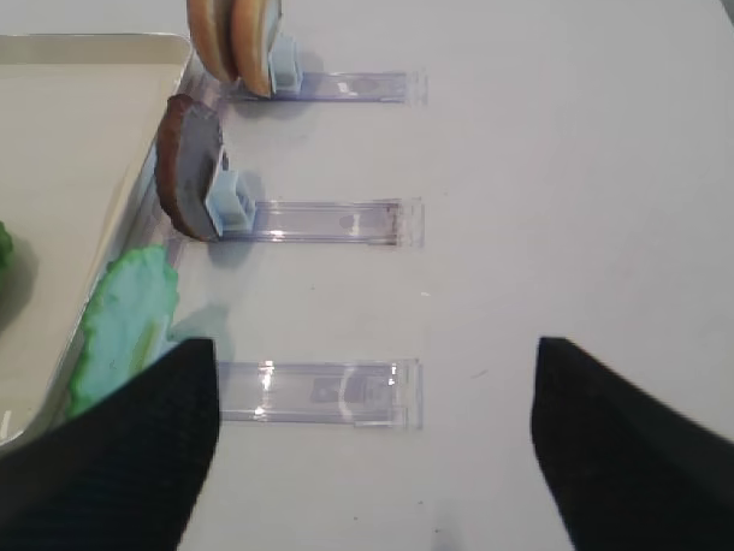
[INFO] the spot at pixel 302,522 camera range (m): 0.302
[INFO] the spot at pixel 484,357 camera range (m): 0.346
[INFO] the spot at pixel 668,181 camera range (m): 0.415
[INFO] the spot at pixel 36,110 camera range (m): 0.502
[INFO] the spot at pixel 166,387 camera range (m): 0.096
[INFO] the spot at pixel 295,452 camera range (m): 0.322
